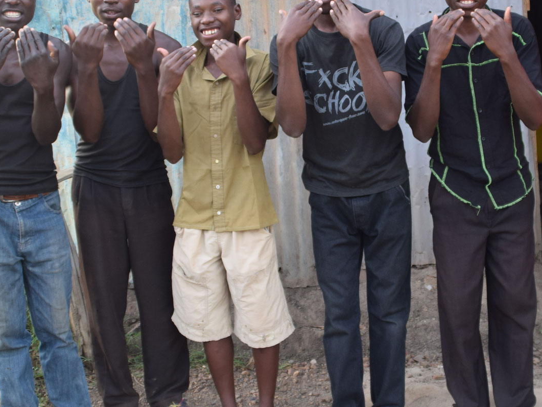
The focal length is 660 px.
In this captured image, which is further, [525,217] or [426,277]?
[426,277]

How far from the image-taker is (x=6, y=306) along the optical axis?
2.95 m

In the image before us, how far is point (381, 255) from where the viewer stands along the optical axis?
2814 mm

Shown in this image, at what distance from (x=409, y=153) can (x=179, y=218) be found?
1.71 metres

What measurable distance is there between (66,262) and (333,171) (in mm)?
1240

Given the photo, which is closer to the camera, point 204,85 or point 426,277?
point 204,85

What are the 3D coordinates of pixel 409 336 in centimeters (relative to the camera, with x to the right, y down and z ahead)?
(87, 83, 414)

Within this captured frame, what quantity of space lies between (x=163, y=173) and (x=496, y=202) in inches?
60.3

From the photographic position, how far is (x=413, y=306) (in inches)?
166

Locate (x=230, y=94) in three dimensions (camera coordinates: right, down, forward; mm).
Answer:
(-175, -478, 2918)

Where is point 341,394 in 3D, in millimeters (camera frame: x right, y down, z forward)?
(314, 830, 2954)

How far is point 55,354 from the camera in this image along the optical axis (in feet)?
10.2

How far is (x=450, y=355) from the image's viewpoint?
288 cm

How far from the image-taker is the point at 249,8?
4.12 meters

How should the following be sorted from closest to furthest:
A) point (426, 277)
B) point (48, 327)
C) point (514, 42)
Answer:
point (514, 42) → point (48, 327) → point (426, 277)

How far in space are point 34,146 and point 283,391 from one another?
1.86 m

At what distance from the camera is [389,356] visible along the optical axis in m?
2.88

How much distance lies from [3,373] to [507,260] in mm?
2159

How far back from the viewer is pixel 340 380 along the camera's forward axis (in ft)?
9.62

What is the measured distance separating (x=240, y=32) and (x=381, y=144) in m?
1.77

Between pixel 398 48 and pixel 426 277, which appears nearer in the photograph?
pixel 398 48

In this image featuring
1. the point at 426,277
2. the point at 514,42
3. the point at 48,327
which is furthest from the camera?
the point at 426,277

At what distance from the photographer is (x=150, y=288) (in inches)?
127
